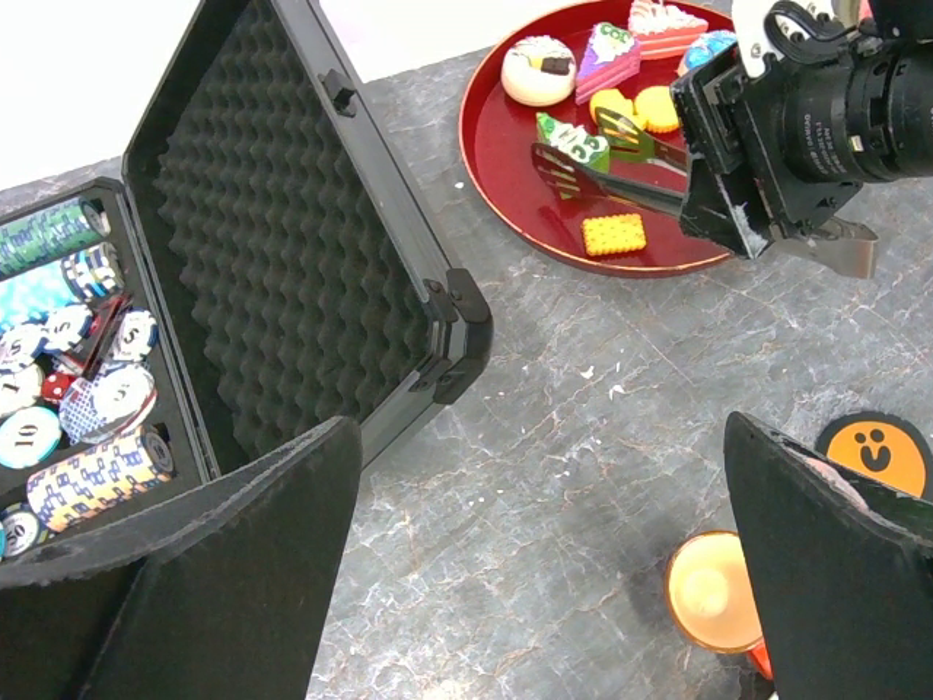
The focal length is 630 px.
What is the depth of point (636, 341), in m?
0.473
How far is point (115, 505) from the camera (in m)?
0.376
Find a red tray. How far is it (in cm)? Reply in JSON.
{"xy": [544, 218], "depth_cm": 51.6}
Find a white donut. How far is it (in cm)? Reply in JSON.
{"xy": [540, 88], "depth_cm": 54.3}
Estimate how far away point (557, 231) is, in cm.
51.0
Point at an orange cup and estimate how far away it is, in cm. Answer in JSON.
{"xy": [712, 604], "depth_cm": 34.7}
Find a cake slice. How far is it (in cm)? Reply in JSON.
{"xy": [613, 50], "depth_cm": 54.3}
